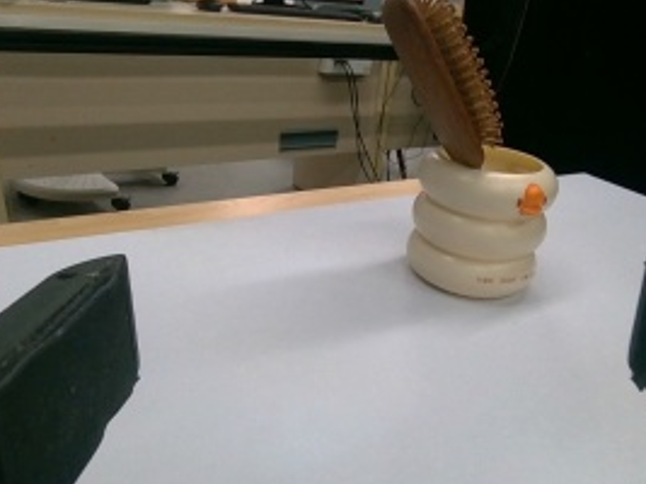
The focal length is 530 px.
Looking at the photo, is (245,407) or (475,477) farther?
(245,407)

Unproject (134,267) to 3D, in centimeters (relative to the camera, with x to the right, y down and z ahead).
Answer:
(-14.4, 1.9, 40.1)

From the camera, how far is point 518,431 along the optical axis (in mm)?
279

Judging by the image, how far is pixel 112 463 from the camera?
0.782 feet

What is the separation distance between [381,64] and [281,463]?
1622mm

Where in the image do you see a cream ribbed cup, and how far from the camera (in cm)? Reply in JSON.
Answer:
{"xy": [482, 235], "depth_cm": 37.4}

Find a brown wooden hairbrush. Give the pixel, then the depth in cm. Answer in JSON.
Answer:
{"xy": [441, 68], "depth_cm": 32.6}

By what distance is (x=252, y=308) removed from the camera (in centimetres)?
36.3

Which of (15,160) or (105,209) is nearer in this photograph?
(15,160)

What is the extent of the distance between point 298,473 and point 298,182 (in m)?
2.138

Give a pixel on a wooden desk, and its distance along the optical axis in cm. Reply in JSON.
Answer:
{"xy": [177, 85], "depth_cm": 143.9}

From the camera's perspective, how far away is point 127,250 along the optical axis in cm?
42.3

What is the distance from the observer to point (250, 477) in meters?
0.238

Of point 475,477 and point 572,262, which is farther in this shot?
point 572,262

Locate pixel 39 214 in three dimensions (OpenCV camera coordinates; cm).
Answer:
(-100.5, -9.9, 186.2)

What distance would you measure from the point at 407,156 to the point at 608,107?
26.50 inches

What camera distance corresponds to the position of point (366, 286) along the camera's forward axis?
1.326 feet

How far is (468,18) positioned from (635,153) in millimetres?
594

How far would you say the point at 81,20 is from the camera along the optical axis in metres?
1.226

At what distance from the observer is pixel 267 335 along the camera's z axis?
0.338m
